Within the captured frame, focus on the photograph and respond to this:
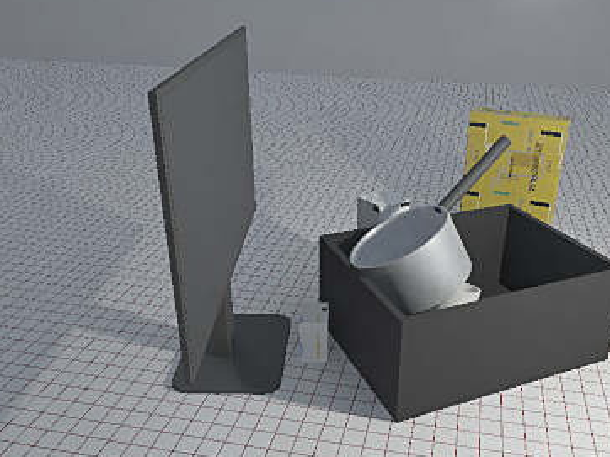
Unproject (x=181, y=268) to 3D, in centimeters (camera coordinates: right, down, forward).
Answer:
(-13.4, 4.4, 67.9)

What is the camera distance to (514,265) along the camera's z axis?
3.861 feet

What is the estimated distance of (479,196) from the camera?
1348mm

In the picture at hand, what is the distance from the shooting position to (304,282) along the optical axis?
49.57 inches

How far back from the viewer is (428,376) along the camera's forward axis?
0.86 metres

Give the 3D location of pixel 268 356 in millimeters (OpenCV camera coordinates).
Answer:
(-59, 210, 1010)

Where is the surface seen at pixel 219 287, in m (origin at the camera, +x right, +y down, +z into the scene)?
(-0.120, 0.084, 0.884)

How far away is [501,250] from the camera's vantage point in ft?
3.95

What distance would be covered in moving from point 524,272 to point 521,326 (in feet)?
0.95

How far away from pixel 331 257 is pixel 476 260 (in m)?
0.34

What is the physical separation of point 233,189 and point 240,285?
1.053ft

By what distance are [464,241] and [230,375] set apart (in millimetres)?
507

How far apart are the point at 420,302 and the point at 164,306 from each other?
0.52 metres

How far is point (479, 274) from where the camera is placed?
120.8cm

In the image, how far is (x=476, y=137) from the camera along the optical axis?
1305 mm

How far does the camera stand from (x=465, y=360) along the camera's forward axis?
870mm

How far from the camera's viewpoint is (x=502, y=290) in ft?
3.95
